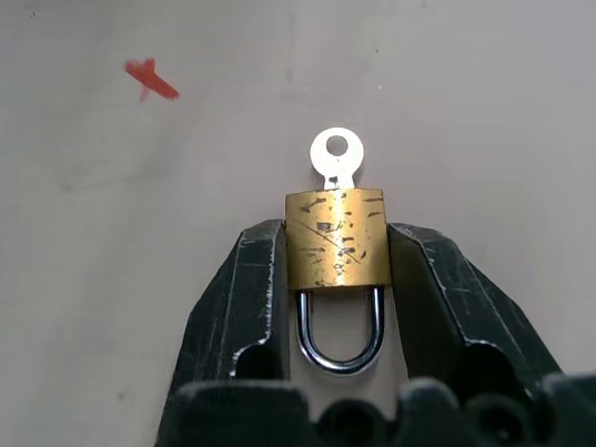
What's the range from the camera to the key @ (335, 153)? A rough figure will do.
The camera is 4 in from the key @ (335, 153).
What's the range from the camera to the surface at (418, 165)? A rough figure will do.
The camera is 4 in from the surface at (418, 165).
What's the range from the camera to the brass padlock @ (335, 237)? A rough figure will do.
The camera is 4 in from the brass padlock @ (335, 237).
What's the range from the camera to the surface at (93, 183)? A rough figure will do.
The camera is 4 in from the surface at (93, 183).
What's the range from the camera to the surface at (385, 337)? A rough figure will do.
The camera is 4 in from the surface at (385, 337).
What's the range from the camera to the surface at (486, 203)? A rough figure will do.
The camera is 4 in from the surface at (486, 203).
